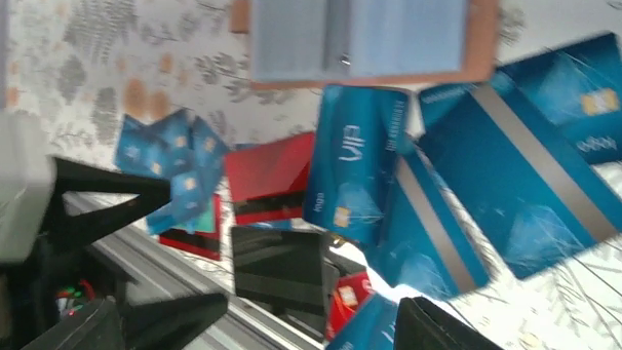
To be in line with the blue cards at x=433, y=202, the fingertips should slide 88 mm to the right.
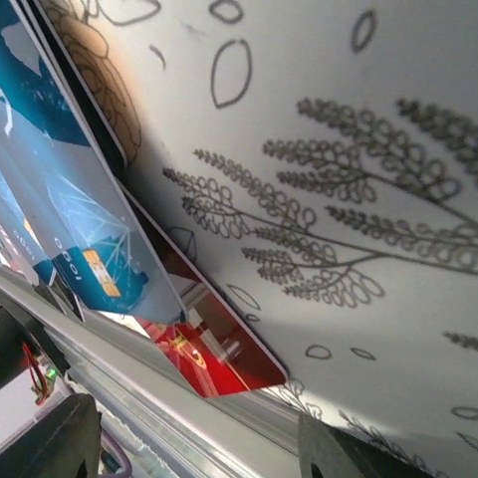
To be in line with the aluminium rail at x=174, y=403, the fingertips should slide 11 mm to the left.
